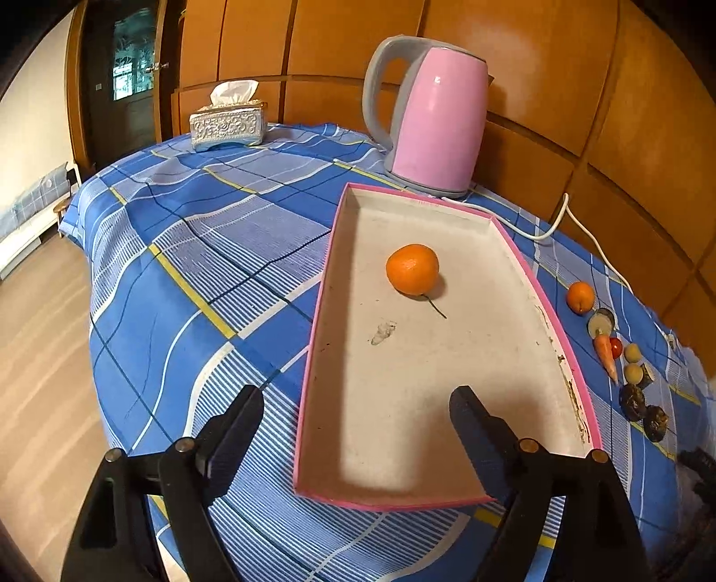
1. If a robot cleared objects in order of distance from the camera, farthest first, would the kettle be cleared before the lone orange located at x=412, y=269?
Yes
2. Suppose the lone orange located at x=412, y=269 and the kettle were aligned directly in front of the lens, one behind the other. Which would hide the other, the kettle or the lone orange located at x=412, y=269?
The lone orange
